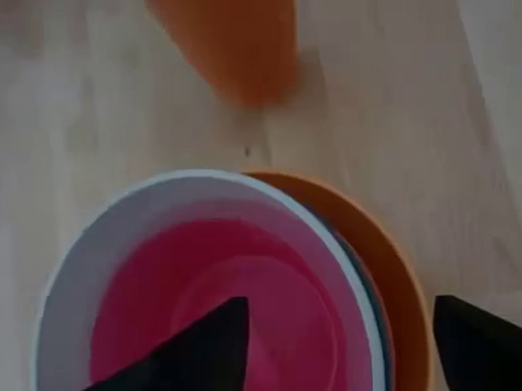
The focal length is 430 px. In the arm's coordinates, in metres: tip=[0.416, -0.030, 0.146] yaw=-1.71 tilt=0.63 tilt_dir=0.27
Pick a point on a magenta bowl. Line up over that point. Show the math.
Magenta bowl: pixel (287, 330)
Where the gripper would land: (388, 328)
Offset right in the picture ≈ -0.046 m
Offset up in the picture ≈ -0.001 m
Picture right, in the arm's axes = (cos(yaw), sin(yaw)) = (cos(-1.71), sin(-1.71)) = (-0.139, -0.990)
Picture up, in the arm's axes = (-sin(yaw), cos(yaw)) = (0.990, -0.139)
Move = offset right × picture right + offset up × picture up = -0.046 × (-0.139, -0.990) + (-0.001) × (0.990, -0.139) = (0.005, 0.046) m
Target = tip + move = (0.416, -0.030) + (0.005, 0.046) = (0.421, 0.016) m
Length of the move = √(0.005² + 0.046²) = 0.046 m
Lined up before moving (within 0.02 m)? 0.046 ≥ 0.02, so no
